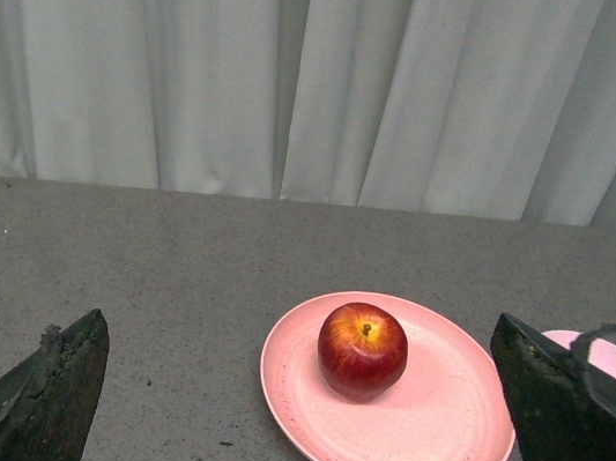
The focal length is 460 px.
Is the apple seen at <363, 342> too wide to go between the gripper's fingers at their full opening of 0.039 m?
[A] Yes [B] No
-> A
Relative to the plate seen at <432, 438>, where is the apple seen at <363, 342> along the camera's left/right, up/down and forward/back axes?
[A] right 0.061 m / down 0.083 m / back 0.001 m [B] left 0.061 m / down 0.083 m / back 0.001 m [C] left 0.061 m / up 0.083 m / back 0.001 m [D] right 0.061 m / up 0.083 m / back 0.001 m
-> C
